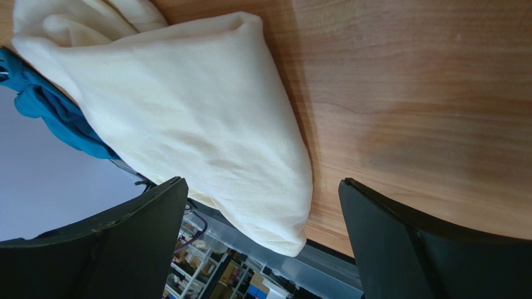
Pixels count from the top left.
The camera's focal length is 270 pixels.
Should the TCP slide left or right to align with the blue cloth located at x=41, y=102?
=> left
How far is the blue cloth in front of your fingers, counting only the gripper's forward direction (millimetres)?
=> approximately 231 millimeters
